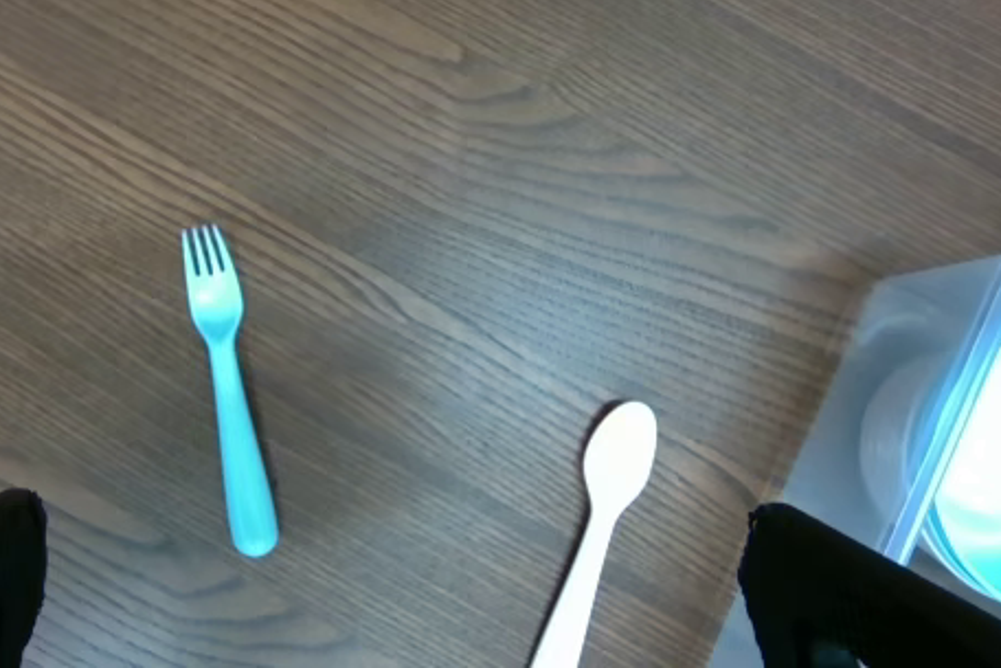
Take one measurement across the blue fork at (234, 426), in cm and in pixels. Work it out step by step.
Physical size ~ 15.9 cm
Opposite edges: (204, 226), (255, 556)
Size in the image = sqrt((255 - 204)**2 + (556 - 226)**2) = 334 px
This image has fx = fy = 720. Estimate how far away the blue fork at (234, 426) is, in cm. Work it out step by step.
Distance = focal length * physical size / size in the image = 720 * 15.9 / 334 = 34.3 cm
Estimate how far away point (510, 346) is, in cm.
35.6
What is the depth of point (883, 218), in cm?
37.1
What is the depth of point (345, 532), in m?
0.346
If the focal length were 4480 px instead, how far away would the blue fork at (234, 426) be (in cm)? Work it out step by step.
Distance = focal length * physical size / size in the image = 4480 * 15.9 / 334 = 213.3 cm
